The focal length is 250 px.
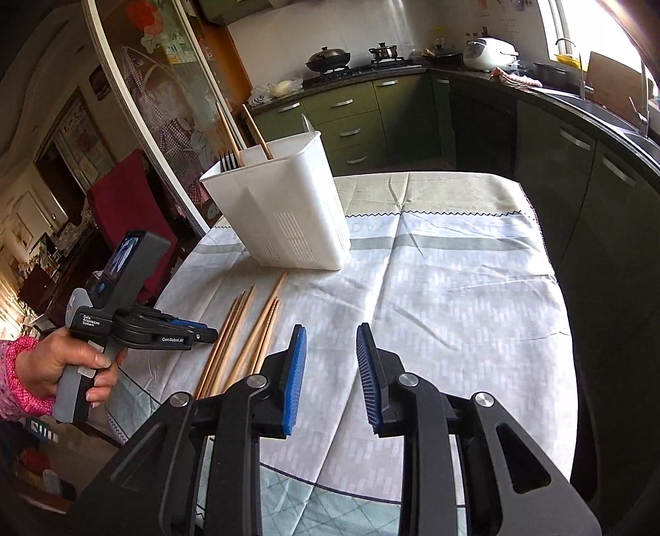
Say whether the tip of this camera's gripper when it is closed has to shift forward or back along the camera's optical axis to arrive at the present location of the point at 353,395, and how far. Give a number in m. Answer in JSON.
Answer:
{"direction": "forward", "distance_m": 0.079}

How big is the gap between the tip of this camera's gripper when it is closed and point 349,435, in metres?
0.118

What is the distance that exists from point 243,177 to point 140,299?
42.57 inches

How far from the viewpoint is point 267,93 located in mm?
1464

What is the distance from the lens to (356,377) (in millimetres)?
220

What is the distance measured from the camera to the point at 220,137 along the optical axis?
3.803 feet

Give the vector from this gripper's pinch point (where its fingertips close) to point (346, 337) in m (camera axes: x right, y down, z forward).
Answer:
(0.018, 0.029, 0.121)

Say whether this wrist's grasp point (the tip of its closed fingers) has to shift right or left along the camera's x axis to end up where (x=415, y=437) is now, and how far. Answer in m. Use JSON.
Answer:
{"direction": "right", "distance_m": 0.021}

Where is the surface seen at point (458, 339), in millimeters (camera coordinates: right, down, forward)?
(122, 63, 211)

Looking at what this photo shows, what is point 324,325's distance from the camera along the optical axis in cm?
26.9

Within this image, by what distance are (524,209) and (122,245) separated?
0.511 m

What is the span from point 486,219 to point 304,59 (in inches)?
81.19

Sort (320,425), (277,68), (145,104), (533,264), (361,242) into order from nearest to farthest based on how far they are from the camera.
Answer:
(320,425)
(533,264)
(361,242)
(145,104)
(277,68)

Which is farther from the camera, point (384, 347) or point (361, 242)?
point (361, 242)

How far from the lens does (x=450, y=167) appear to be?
60.92 inches

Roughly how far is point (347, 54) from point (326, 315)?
1826 millimetres

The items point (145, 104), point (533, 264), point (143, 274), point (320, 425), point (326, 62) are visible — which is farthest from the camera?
point (326, 62)

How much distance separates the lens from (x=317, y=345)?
255mm

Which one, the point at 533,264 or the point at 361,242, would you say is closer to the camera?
the point at 533,264

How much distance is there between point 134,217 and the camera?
0.875 metres

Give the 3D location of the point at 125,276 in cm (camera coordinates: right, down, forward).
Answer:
(-16.8, 0.3, 16.1)

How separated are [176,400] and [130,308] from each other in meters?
0.161

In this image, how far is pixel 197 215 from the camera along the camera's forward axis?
2.883 feet

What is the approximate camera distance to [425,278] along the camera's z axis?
26.7cm

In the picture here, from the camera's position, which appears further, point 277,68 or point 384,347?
point 277,68

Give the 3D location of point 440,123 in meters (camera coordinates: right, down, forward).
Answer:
(0.767, -1.013, 1.397)
